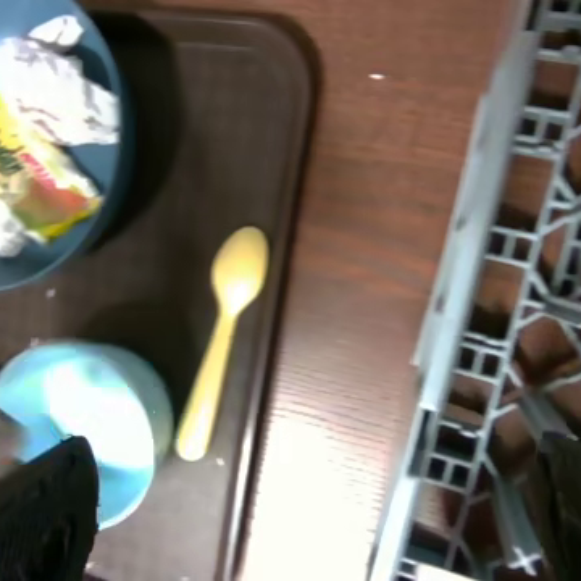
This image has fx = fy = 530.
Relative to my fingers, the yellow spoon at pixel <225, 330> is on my left.
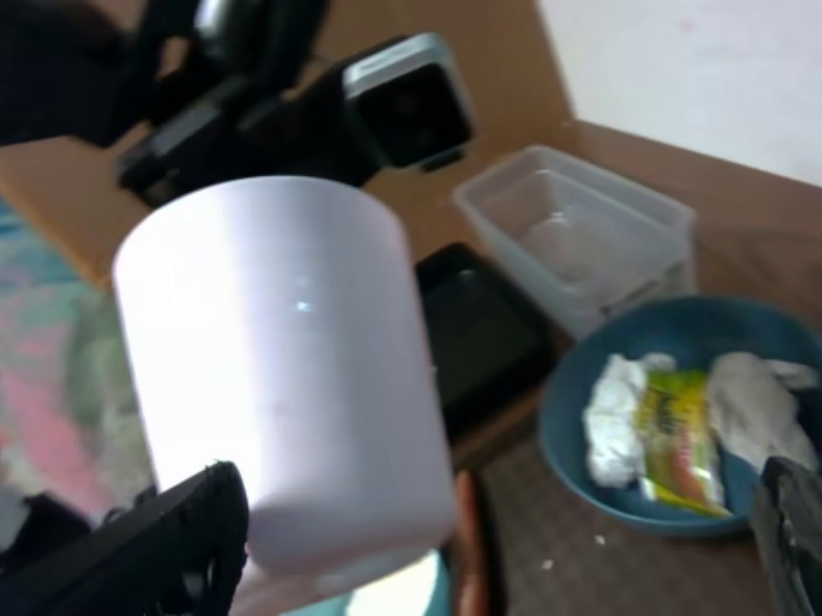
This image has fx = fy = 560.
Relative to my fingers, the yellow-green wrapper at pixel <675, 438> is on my right.
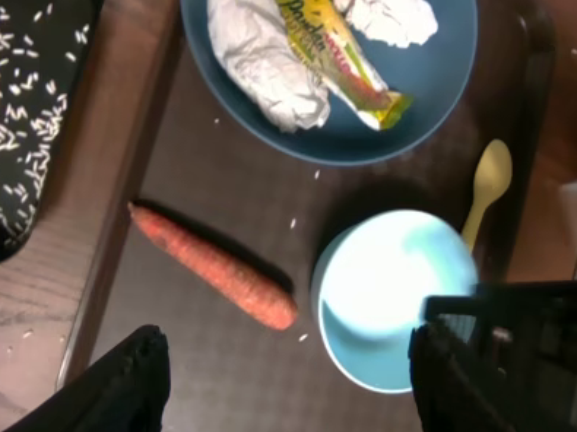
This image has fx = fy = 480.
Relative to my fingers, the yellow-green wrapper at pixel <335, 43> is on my right.
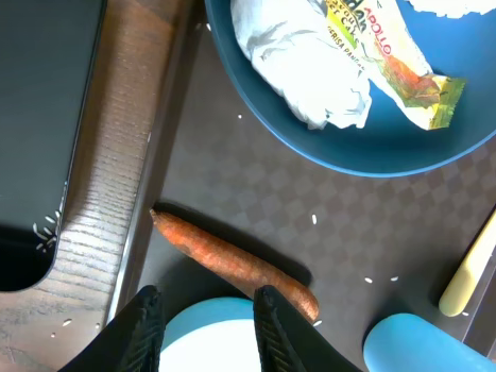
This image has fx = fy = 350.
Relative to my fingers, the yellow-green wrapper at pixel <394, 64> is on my right.
